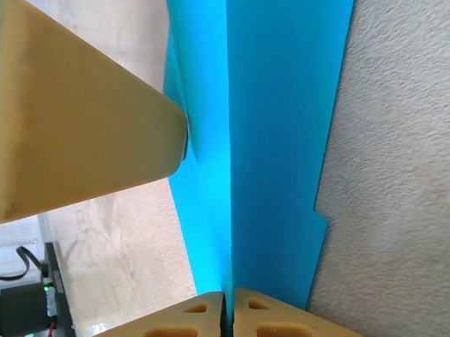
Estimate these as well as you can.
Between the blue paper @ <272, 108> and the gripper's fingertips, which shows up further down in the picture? the gripper's fingertips
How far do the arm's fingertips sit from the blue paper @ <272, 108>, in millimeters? about 54 millimeters
